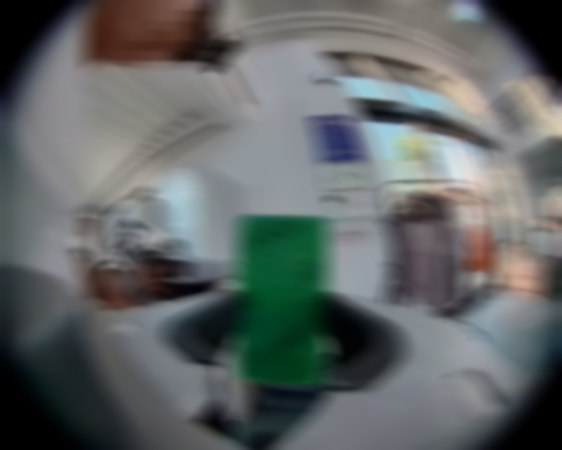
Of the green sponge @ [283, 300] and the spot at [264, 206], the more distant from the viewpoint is the spot at [264, 206].
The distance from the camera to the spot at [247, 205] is 100 cm.
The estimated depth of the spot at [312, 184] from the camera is 92 cm.
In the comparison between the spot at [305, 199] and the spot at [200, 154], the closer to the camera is the spot at [305, 199].
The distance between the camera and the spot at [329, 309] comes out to 8 cm.
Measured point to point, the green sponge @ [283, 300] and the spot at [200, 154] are 160 cm apart.
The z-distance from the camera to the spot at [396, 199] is 77 cm.
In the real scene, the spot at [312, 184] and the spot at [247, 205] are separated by 51 cm, point to point.
